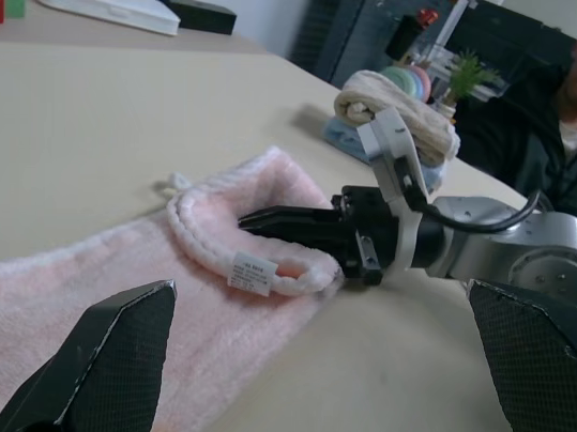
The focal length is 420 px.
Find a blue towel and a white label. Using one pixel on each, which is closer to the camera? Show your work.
Blue towel: pixel (339, 134), depth ≈ 54.3 cm
White label: pixel (252, 275), depth ≈ 23.3 cm
Depths: 23.3 < 54.3
Closer to the camera: white label
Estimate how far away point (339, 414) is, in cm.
21.2
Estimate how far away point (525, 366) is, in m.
0.08
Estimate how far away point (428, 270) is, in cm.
31.1
